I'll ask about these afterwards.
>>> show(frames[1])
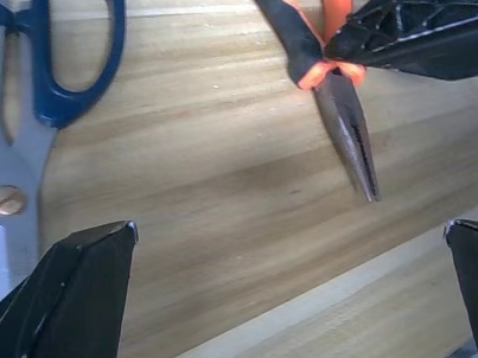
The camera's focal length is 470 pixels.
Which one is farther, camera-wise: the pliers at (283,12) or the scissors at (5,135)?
The pliers is farther.

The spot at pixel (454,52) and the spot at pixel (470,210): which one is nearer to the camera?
Closer: the spot at pixel (454,52)

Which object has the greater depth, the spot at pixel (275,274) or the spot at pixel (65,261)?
The spot at pixel (275,274) is farther.

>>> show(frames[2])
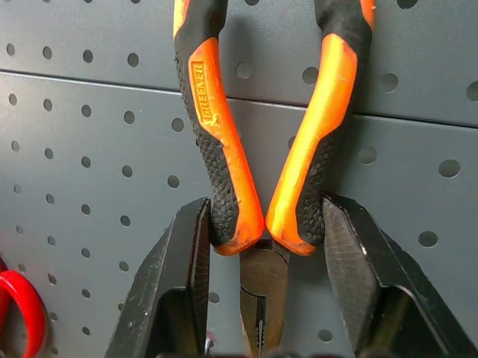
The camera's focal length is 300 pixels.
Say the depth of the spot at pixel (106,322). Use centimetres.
Approximately 15.3 cm.

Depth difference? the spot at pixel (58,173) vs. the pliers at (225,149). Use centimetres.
Roughly 6.0 cm farther from the camera.

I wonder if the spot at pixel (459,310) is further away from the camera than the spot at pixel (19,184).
nope

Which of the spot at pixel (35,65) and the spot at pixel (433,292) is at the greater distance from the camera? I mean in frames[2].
My answer is the spot at pixel (35,65).

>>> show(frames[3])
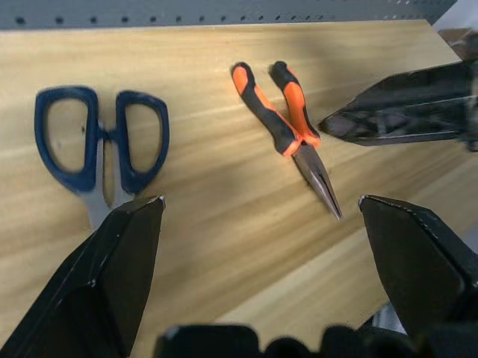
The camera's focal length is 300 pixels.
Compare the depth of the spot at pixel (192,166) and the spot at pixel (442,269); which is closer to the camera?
Closer: the spot at pixel (442,269)

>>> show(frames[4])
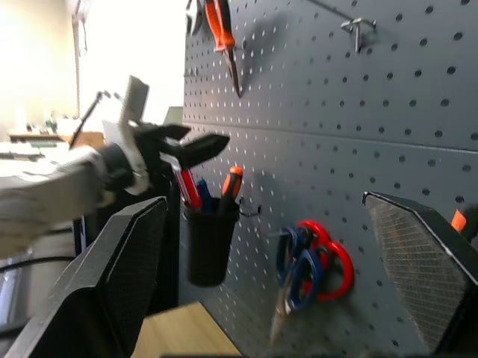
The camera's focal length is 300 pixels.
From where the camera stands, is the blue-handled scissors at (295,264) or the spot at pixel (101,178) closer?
It's the spot at pixel (101,178).

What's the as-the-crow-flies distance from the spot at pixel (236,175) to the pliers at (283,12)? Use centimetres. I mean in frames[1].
Approximately 8.9 cm.

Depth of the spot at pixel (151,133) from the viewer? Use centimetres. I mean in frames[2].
Its depth is about 12.4 cm.

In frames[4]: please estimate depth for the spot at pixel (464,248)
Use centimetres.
6.7 cm.

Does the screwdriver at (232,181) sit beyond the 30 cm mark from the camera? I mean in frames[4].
yep

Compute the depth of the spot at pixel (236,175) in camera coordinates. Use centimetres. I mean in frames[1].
Its depth is about 19.5 cm.

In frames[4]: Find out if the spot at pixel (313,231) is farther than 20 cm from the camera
yep

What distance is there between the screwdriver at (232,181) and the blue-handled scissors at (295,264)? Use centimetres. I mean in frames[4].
approx 13.5 cm

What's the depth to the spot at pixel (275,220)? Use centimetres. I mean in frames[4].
Roughly 40.2 cm from the viewpoint.

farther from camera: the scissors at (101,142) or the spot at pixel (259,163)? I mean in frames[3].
The spot at pixel (259,163), it's more distant.

